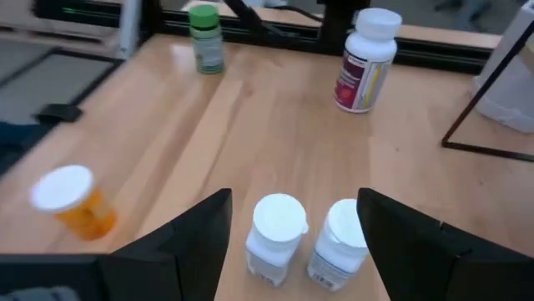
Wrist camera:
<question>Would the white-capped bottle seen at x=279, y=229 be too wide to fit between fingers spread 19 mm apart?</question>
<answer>Yes.</answer>
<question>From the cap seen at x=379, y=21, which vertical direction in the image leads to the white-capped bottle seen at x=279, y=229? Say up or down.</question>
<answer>Down.</answer>
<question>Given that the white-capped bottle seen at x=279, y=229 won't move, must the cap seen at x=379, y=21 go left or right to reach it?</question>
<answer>Left.</answer>
